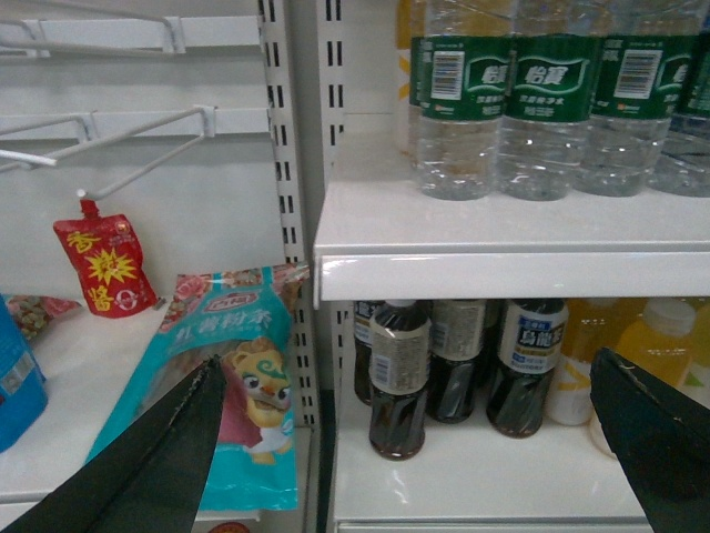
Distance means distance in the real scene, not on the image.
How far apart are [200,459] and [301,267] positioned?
23.67 inches

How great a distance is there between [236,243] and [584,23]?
1.703 feet

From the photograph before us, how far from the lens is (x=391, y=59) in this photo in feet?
1.81

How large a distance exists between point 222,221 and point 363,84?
0.28 m

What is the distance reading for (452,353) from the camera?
484mm

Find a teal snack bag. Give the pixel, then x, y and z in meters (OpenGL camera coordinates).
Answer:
(239,376), at (-0.132, -0.105, -0.470)

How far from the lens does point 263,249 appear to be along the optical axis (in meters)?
0.68

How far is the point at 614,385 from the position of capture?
0.09 metres

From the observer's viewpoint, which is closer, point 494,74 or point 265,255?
point 494,74

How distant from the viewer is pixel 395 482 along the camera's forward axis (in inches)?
18.64

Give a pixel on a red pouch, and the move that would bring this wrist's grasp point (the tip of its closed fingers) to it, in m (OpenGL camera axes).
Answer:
[104, 267], offset (-0.369, 0.037, -0.517)

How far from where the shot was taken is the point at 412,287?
0.29m

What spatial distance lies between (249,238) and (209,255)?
0.226 ft

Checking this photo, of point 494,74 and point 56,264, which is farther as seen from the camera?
point 56,264

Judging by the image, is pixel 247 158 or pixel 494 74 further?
pixel 247 158

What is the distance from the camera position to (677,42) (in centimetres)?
30.4

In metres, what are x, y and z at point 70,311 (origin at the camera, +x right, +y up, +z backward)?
(-0.430, -0.050, -0.649)

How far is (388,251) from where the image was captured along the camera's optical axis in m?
0.29

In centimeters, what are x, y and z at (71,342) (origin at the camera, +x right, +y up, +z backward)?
(-39.6, -8.8, -60.1)
